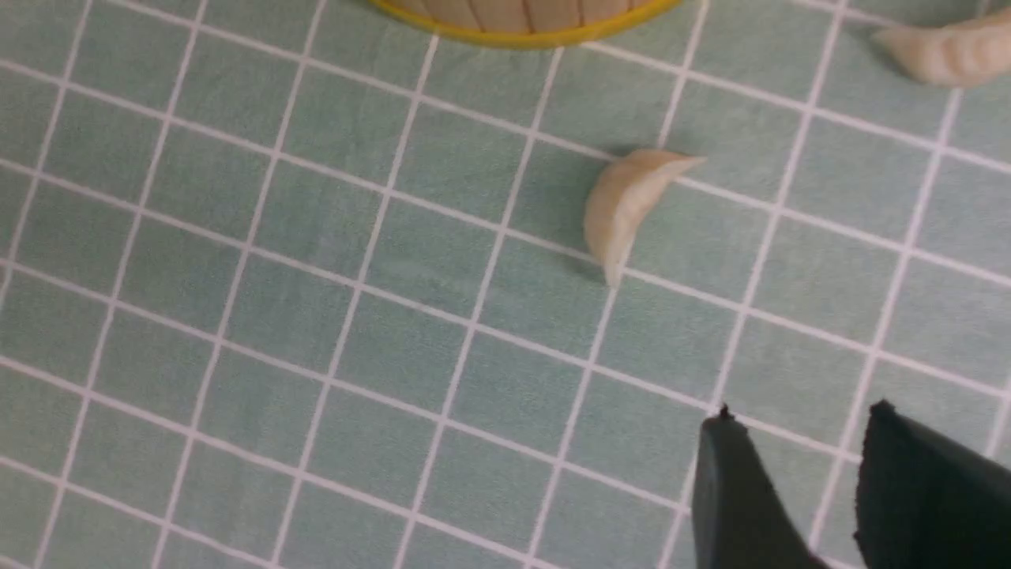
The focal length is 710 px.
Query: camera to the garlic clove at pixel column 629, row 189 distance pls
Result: 24.9 cm
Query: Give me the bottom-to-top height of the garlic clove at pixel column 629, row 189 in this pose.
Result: 2.9 cm
